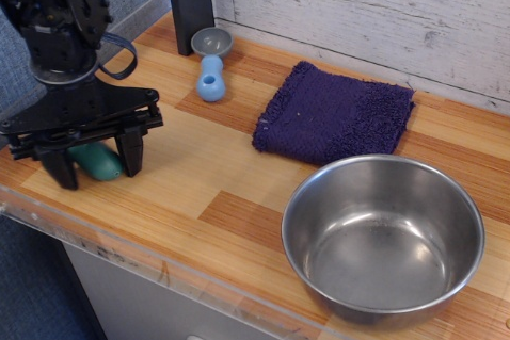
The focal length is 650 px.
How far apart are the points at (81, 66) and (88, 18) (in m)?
0.032
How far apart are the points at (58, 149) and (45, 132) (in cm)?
1.4
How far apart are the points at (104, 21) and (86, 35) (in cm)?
2.5
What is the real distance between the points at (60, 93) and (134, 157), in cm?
8.0
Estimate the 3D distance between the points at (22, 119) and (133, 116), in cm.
7.0
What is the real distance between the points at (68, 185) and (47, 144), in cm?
4.4
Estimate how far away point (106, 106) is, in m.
0.441
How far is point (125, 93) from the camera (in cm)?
45.0
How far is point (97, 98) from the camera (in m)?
0.421
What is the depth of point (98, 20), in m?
0.392
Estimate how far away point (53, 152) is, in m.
0.437
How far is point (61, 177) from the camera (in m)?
0.458
